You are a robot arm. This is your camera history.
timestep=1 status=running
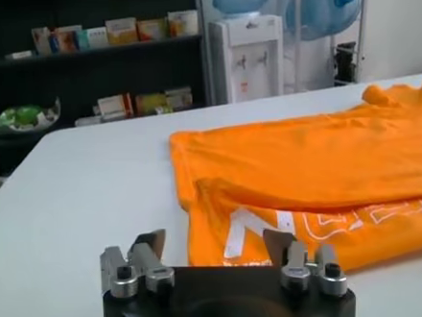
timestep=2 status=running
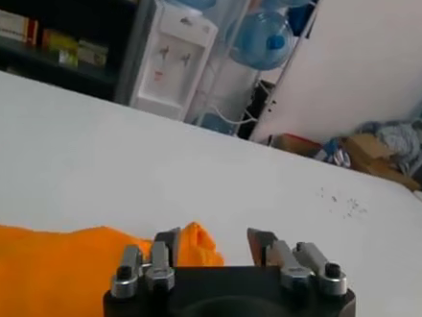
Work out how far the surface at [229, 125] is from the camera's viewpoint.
1.963 metres
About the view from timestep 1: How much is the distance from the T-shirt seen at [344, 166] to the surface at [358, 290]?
0.180 metres
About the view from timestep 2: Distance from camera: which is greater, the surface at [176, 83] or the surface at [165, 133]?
the surface at [176, 83]
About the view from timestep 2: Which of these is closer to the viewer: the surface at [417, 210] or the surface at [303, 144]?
the surface at [417, 210]
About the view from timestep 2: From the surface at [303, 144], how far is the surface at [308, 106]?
0.290 metres
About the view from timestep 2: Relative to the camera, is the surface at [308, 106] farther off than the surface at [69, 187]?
yep
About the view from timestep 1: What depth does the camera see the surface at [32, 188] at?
0.409 metres
